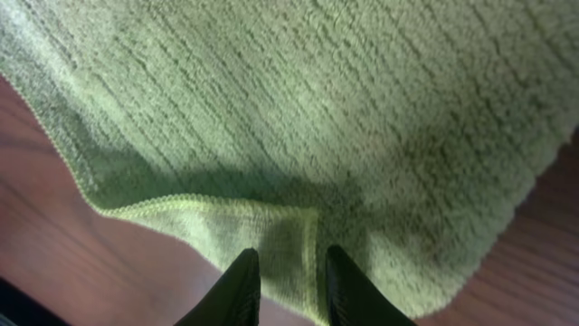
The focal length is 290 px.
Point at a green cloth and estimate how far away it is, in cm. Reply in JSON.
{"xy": [353, 123], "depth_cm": 9.0}
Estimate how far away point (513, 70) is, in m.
0.069
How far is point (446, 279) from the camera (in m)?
0.096
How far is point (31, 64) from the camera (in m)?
0.136
